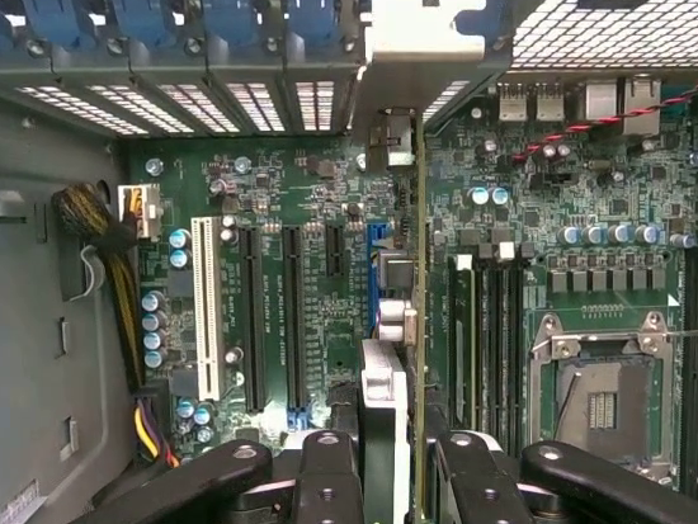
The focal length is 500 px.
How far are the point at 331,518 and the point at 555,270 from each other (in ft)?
0.670

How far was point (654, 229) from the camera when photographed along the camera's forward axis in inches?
9.57

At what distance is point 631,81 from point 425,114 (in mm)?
96

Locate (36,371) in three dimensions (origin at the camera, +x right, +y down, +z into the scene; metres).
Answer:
(-0.106, 0.037, 0.169)

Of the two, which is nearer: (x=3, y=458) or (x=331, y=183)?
(x=3, y=458)

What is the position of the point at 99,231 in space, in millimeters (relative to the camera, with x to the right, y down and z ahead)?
(-87, -11, 174)

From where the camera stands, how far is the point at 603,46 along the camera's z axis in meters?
0.181

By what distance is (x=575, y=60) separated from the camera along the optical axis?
19.6 centimetres

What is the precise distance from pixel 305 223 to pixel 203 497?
0.167 meters

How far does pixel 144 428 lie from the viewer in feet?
0.708

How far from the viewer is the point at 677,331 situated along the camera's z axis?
246 millimetres

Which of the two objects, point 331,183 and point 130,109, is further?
point 331,183

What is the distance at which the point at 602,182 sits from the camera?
0.247 meters

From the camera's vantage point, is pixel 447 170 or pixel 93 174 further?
pixel 447 170

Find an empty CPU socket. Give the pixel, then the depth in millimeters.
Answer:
(603, 405), 257 millimeters

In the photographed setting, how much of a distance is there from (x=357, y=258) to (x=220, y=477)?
161mm

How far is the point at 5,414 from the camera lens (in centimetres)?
15.3

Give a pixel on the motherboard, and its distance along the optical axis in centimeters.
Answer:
(267,194), 24.1 centimeters

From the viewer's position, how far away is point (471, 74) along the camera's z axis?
0.143 meters

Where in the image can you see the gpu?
(418,308)
